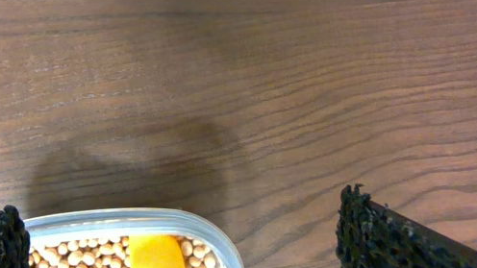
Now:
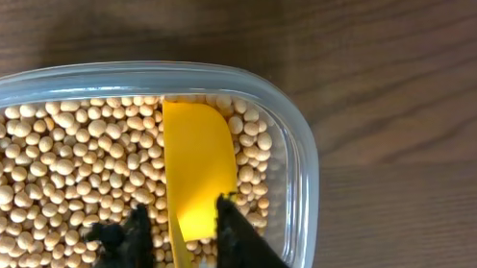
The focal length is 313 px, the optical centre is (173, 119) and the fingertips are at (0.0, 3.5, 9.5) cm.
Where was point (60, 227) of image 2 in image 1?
out of view
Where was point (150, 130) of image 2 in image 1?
[119, 253]
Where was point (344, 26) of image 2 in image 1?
[268, 153]
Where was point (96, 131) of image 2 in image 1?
[74, 260]
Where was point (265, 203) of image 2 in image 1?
out of view
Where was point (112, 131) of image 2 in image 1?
[88, 258]
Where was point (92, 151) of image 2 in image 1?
out of view
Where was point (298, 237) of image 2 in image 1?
out of view
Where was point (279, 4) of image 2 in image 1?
[217, 139]
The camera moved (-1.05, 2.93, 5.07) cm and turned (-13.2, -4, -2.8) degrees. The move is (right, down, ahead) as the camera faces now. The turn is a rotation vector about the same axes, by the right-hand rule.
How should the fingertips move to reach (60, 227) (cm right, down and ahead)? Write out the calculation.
Same point in image 1: out of view, so can't triangulate
Depth by eye ≈ 14.5 cm
Right of the camera = (x - centre x) · depth / focal length = (60 - 173) · 14.5 / 313 = -5.2 cm
Down from the camera = (y - centre y) · depth / focal length = (227 - 119) · 14.5 / 313 = 5.0 cm
Offset = (right, down, depth) - fingertips = (-5.2, 5.0, 14.5) - (0.0, 3.5, 9.5) = (-5.2, 1.5, 5.0) cm
Between the fingers? no
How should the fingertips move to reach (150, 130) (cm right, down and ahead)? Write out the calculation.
Same point in image 1: (119, 253)
Lens distortion: small
Without the rotation = (119, 253) rotated by (13.2, 4, 2.8) degrees = (140, 171)
Shift in y = 171 - 130 = 41 px
Pixels from centre = 171 - 119 = 52 px
Depth = (focal length · move down - pixels from centre · move ahead) / shift = (313 · 2.93 - 52 · 5.07) / 41 = (917.09 - 263.64) / 41 = 653.45 / 41 = 15.9 cm
Right of the camera = (x - centre x) · depth / focal length = (150 - 173) · 15.9 / 313 = -1.2 cm
Down from the camera = (y - centre y) · depth / focal length = (130 - 119) · 15.9 / 313 = 0.6 cm
Offset = (right, down, depth) - fingertips = (-1.2, 0.6, 15.9) - (0.0, 3.5, 9.5) = (-1.2, -2.9, 6.4) cm
Between the fingers? no
